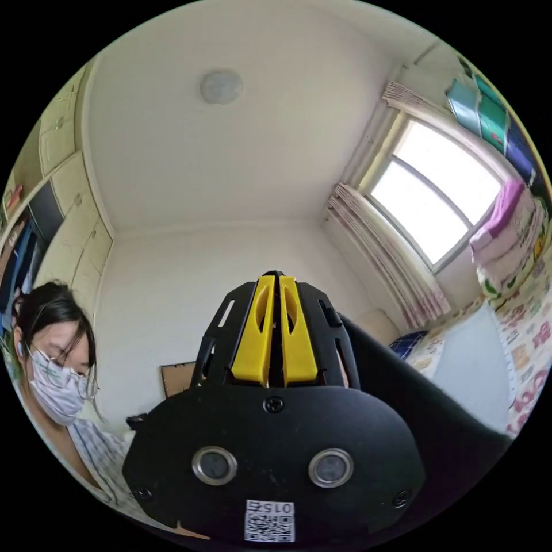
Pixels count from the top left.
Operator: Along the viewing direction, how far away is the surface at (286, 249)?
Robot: 8.1 feet
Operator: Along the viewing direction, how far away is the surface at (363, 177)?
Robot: 6.9 feet
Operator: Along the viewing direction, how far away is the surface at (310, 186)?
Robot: 7.7 feet
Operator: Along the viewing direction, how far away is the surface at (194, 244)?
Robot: 6.8 feet
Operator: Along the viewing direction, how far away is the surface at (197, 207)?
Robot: 6.5 feet
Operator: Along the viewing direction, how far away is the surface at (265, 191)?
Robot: 7.2 feet
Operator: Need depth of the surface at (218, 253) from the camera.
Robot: 6.9 feet
